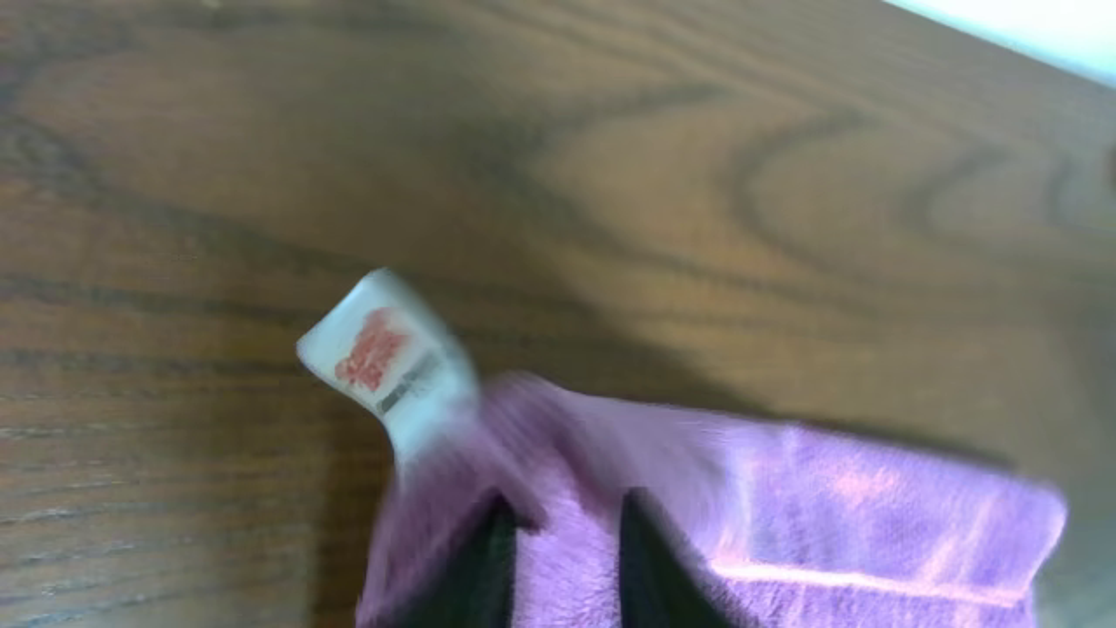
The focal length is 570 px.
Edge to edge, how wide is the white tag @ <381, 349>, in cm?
3.9

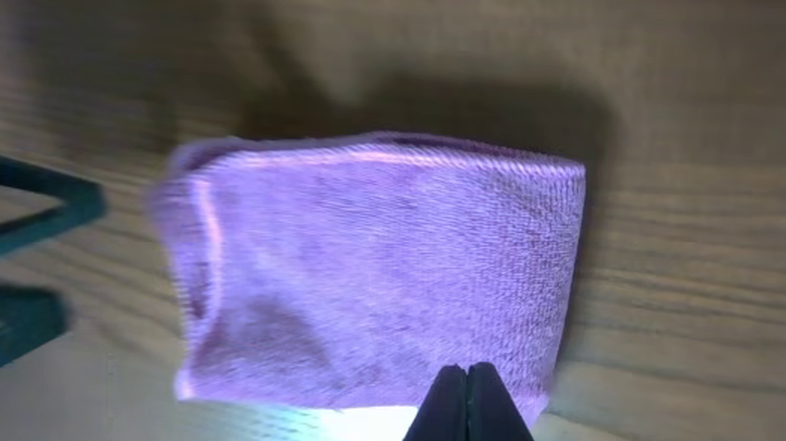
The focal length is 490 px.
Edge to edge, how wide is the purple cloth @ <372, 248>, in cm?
10.3

